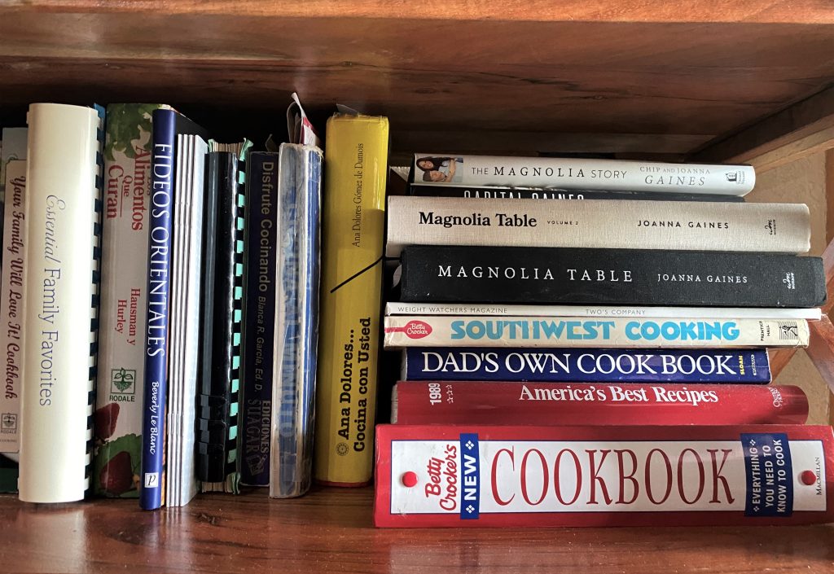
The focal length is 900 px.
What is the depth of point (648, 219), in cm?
55.2
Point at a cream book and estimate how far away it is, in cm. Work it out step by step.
Position in the image: (595, 223)
Opposite edges: (388, 220), (809, 230)
Apparent size = √((809 - 388)² + (230 - 220)²) = 421 px
Real size ≈ 25.7 cm
Distance from the camera = focal length × real size / apparent size = 900 × 25.7 / 421 = 54.9 cm
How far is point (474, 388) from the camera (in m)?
0.54
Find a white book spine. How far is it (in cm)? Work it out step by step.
Position in the image: (605, 311)
Opposite edges: (385, 308), (819, 314)
Apparent size = √((819 - 385)² + (314 - 308)²) = 434 px
Real size ≈ 26.2 cm
Distance from the camera = focal length × real size / apparent size = 900 × 26.2 / 434 = 54.3 cm
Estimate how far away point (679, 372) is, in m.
0.56
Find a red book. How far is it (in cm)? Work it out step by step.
Position in the image: (594, 405)
Opposite edges: (391, 401), (805, 405)
Apparent size = √((805 - 391)² + (405 - 401)²) = 414 px
Real size ≈ 24.8 cm
Distance from the camera = focal length × real size / apparent size = 900 × 24.8 / 414 = 53.9 cm
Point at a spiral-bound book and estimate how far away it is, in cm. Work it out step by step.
Position in the image: (62, 300)
Opposite edges: (55, 501), (68, 107)
Apparent size = √((68 - 55)² + (501 - 107)²) = 394 px
Real size ≈ 22.5 cm
Distance from the camera = focal length × real size / apparent size = 900 × 22.5 / 394 = 51.4 cm
